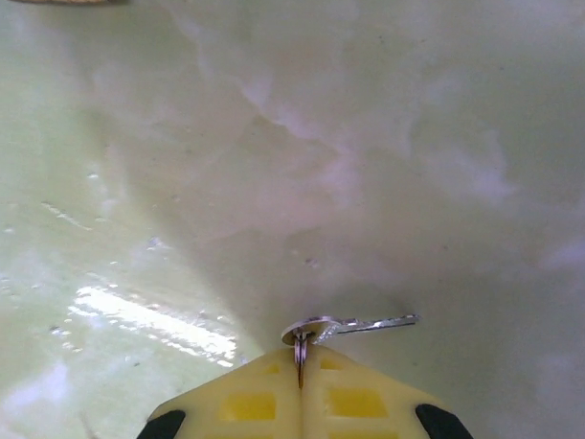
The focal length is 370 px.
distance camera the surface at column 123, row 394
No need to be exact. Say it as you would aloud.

Ten centimetres

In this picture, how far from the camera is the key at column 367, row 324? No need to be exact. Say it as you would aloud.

Nine centimetres

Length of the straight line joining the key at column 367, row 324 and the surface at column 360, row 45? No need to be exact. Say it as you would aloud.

Seven centimetres

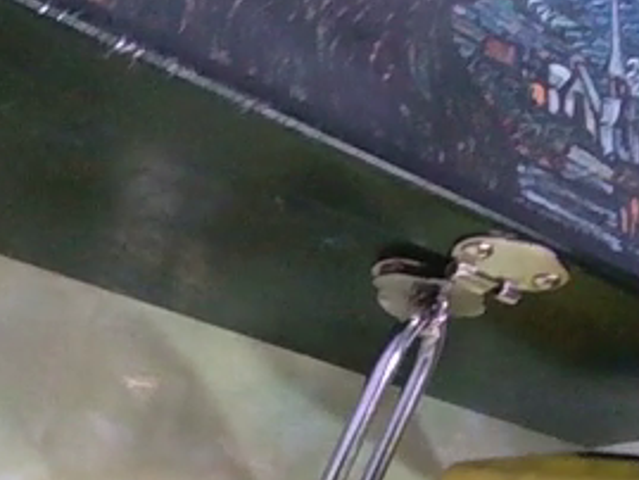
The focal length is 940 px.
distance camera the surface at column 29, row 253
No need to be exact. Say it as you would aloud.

Eighteen centimetres

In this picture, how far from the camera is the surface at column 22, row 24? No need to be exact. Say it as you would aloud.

Twelve centimetres

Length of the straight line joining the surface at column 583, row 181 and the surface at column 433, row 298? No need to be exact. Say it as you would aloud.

Three centimetres

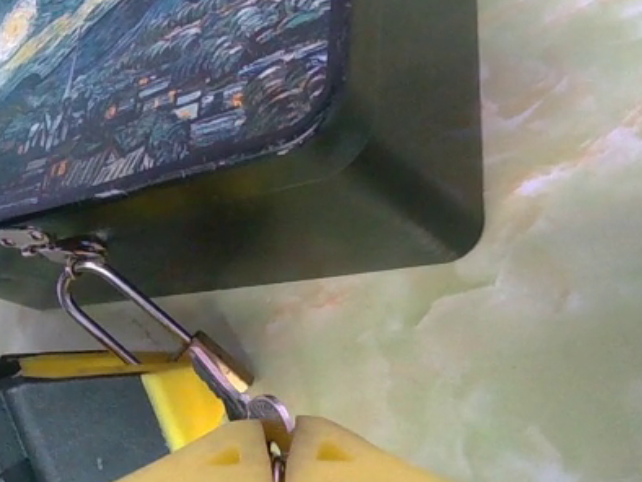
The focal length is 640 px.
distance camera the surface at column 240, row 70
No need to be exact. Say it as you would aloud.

Fifteen centimetres

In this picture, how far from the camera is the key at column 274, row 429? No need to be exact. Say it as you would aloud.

Nine centimetres

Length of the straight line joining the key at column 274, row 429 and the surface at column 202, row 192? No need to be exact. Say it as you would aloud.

Eight centimetres

